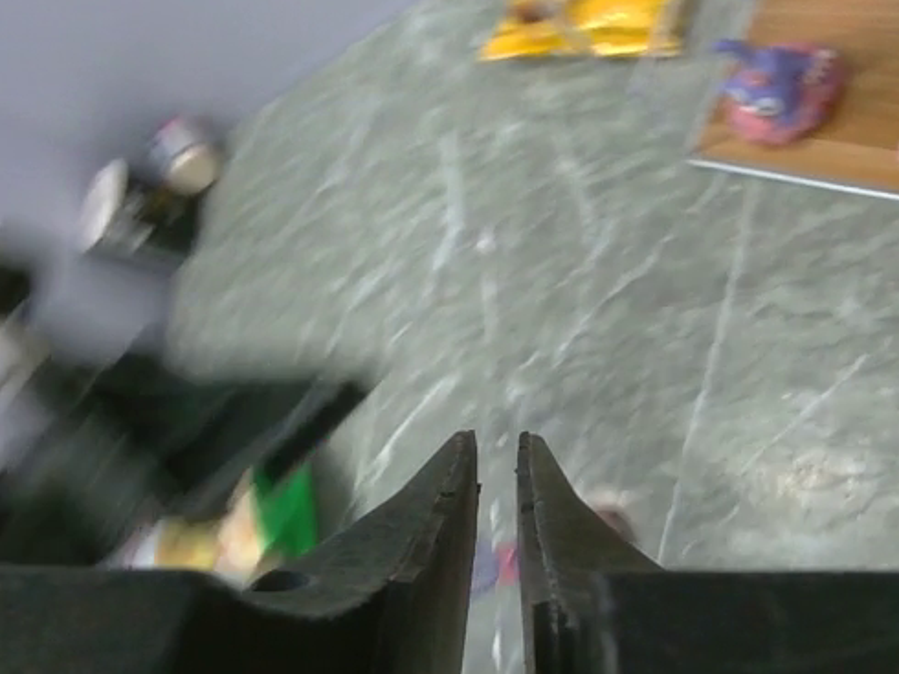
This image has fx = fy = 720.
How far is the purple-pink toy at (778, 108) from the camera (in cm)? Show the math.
Physical size ≈ 5.7 cm
Edge pixels: (777, 145), (782, 44)
Apparent size = √((782 − 777)² + (145 − 44)²) = 101 px
Distance from the camera = focal length × physical size ÷ apparent size = 720 × 5.7 ÷ 101 = 40.6 cm
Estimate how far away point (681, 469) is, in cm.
43.0
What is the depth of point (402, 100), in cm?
68.2
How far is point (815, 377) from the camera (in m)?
0.393
